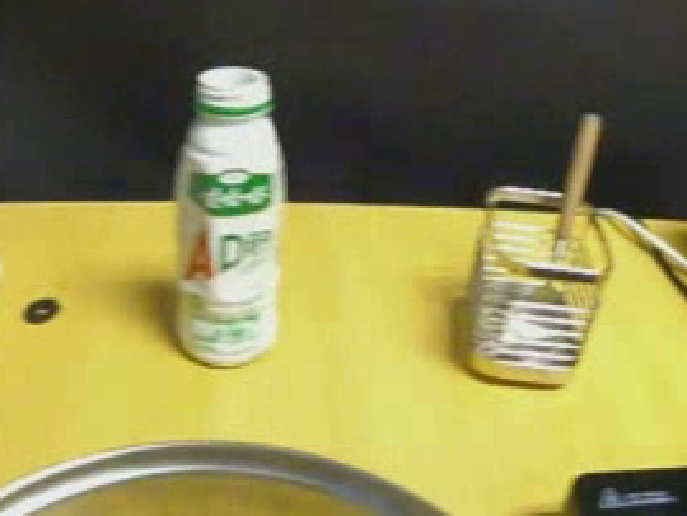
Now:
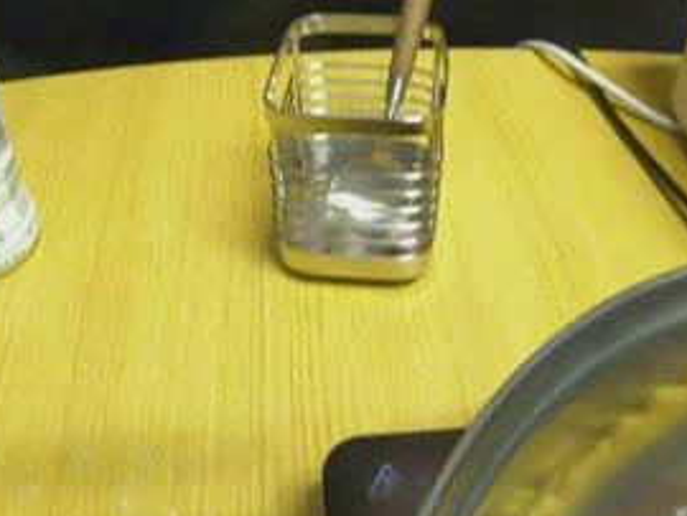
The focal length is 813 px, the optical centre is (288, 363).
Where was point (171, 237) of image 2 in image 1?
[377, 341]
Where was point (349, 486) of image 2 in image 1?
[593, 499]
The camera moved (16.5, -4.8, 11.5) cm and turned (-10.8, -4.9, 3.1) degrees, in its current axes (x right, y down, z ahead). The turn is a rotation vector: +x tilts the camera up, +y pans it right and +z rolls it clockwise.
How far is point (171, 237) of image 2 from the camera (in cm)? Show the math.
In image 1: (377, 341)
Lens distortion: too large to triangulate
Estimated depth: about 41.7 cm
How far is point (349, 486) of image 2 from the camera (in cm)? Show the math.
In image 1: (593, 499)
Lens distortion: too large to triangulate
Estimated depth: about 25.6 cm
